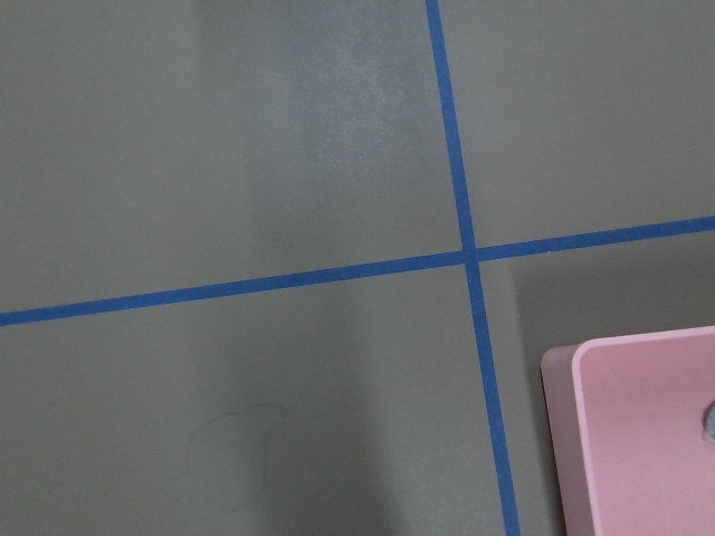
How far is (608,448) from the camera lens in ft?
1.170

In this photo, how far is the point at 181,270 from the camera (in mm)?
401

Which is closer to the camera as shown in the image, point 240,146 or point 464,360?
point 464,360

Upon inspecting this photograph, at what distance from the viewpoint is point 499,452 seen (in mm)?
366

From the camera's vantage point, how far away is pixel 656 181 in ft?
1.243

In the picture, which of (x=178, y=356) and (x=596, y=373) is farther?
(x=178, y=356)

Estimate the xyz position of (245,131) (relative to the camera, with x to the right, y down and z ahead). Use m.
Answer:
(-0.090, -0.107, 0.411)

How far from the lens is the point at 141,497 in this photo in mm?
384

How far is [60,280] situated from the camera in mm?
409

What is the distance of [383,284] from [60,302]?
0.837 ft

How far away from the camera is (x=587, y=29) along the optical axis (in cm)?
39.7

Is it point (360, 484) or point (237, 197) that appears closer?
point (360, 484)

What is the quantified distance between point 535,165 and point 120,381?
35.6 centimetres

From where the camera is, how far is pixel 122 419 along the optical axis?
0.392m

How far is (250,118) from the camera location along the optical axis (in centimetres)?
41.1

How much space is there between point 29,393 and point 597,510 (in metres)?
0.403

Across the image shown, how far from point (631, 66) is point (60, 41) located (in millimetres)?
462

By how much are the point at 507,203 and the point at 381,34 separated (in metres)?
0.169

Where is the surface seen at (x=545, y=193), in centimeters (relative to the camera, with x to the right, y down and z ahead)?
(13.9, -5.4, 38.5)

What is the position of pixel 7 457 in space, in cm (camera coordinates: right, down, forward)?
(-27.1, 14.7, 39.6)

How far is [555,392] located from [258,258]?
230 millimetres
